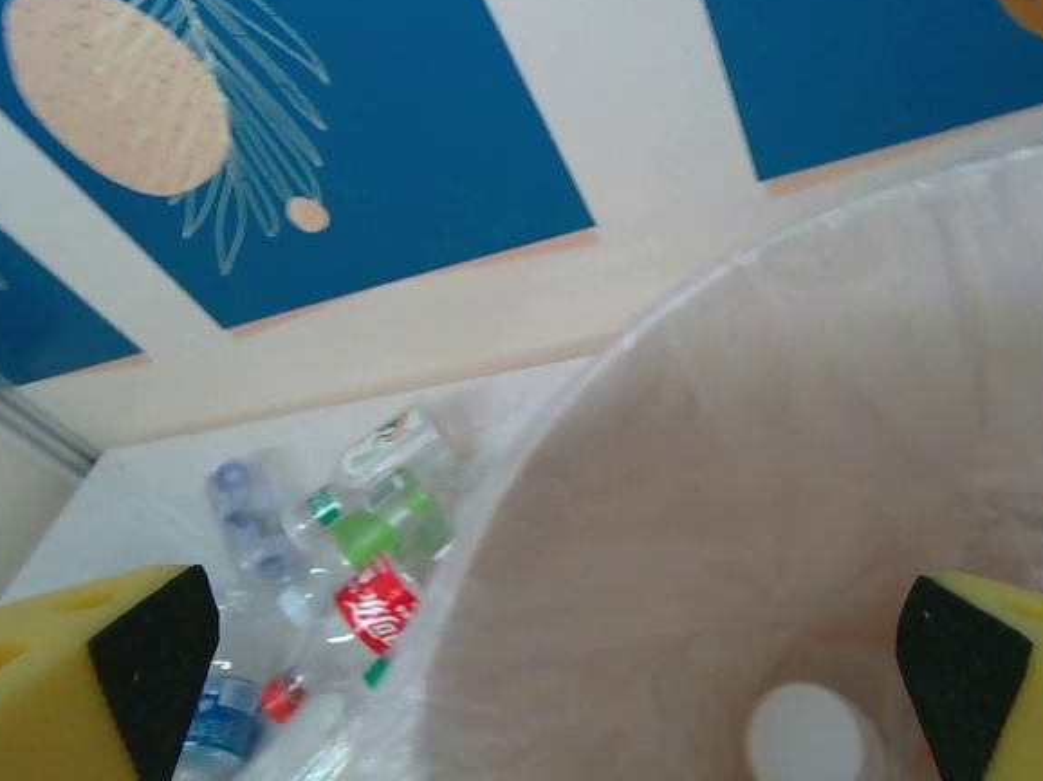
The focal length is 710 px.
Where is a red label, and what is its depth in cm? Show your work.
Location: (376, 601)
Edge pixels: (352, 629), (406, 585)
Apparent size = √((406 − 352)² + (629 − 585)²) = 70 px
True size ≈ 4.6 cm
Depth = focal length × true size ÷ apparent size = 710 × 4.6 ÷ 70 = 46.7 cm
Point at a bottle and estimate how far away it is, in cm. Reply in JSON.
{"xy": [222, 727], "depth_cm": 48.3}
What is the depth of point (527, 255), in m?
0.585
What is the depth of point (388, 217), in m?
0.580
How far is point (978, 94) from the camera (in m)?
0.432
